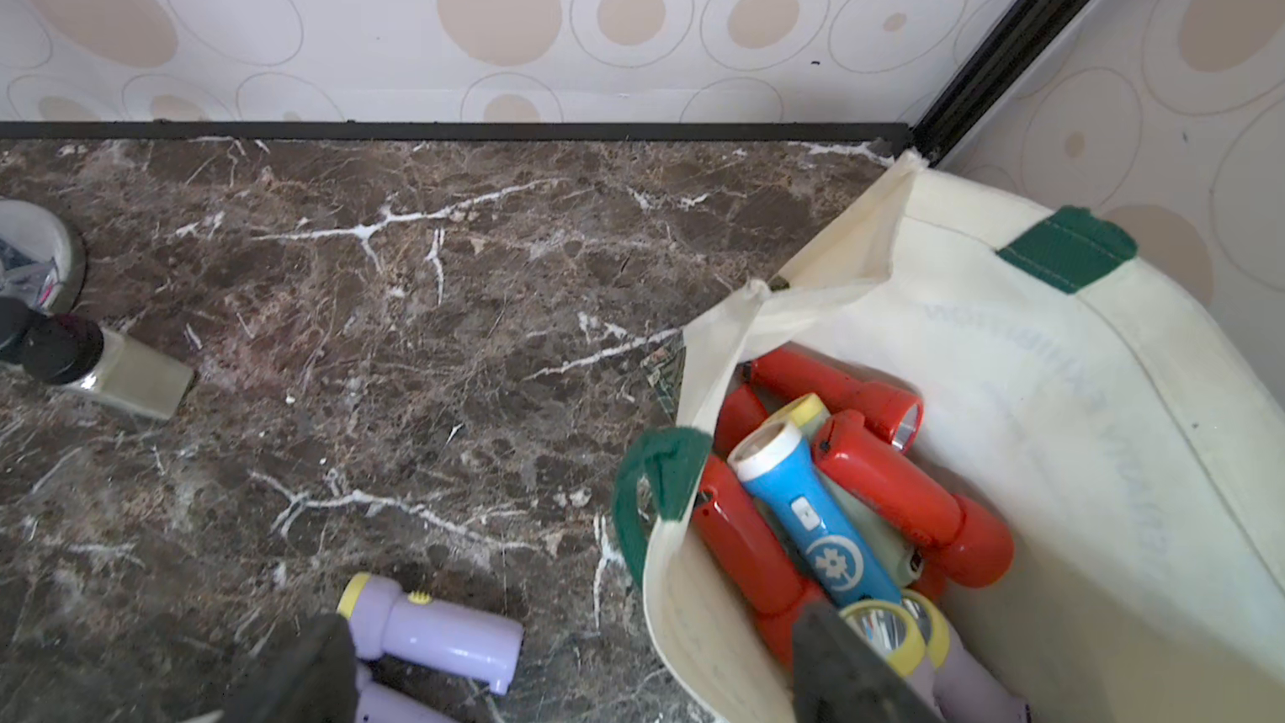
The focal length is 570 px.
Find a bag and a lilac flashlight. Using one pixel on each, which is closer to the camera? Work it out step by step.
Bag: at (1179, 623), depth ≈ 26.4 cm
Lilac flashlight: at (461, 640), depth ≈ 36.6 cm
Depths: 26.4 < 36.6
Answer: bag
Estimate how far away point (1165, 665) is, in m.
0.274
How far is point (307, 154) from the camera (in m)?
0.540
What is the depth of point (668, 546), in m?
0.248
